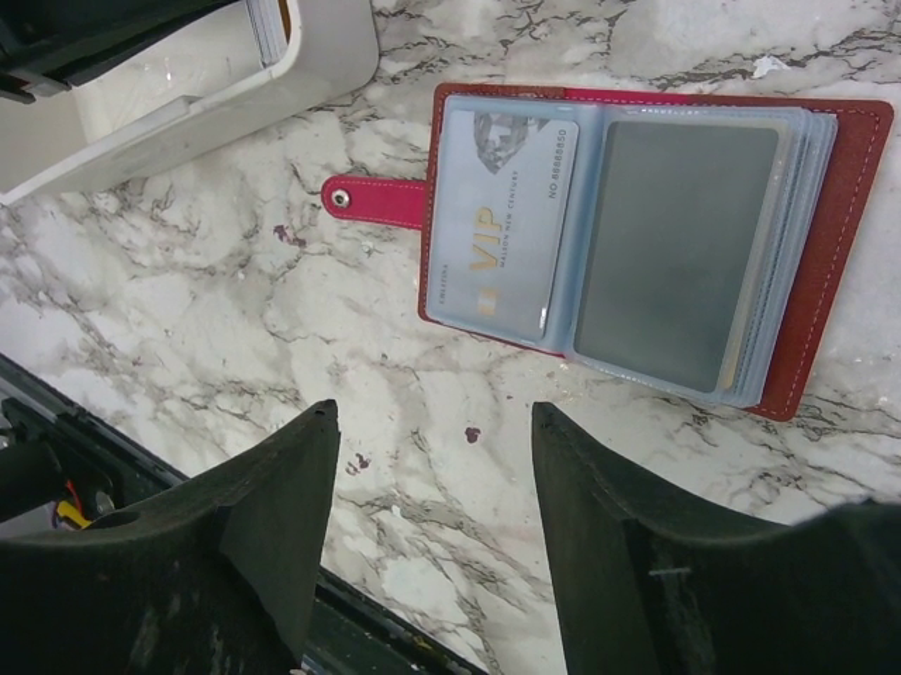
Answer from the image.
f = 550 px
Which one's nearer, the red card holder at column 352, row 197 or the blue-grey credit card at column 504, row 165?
It's the blue-grey credit card.
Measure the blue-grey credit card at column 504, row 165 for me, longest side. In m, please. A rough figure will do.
It comes to about 0.09 m.
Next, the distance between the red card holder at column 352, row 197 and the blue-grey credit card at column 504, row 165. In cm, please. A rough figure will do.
That's roughly 8 cm.
